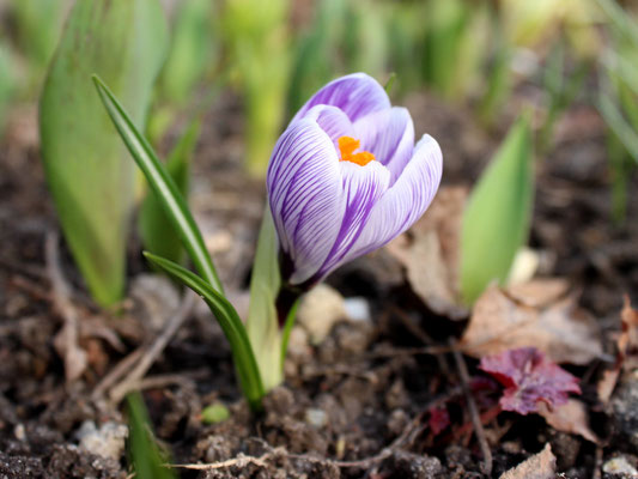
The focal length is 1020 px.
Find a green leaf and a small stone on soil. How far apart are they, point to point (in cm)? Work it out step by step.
Green leaf: pixel (160, 186), depth ~ 24.2 cm
Small stone on soil: pixel (103, 438), depth ~ 26.3 cm
Gap across the image ~ 6.7 cm
Depth gap = 26.3 - 24.2 = 2.1 cm
Straight-line distance = sqrt(gap across the image**2 + depth gap**2) = sqrt(6.7**2 + 2.1**2) = 7.0 cm
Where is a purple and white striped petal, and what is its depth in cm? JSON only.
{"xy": [305, 195], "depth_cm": 22.4}
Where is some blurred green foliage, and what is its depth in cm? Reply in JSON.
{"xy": [497, 213], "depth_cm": 32.0}
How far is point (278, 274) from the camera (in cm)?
25.2
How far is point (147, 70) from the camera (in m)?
0.284
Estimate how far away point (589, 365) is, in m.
0.289
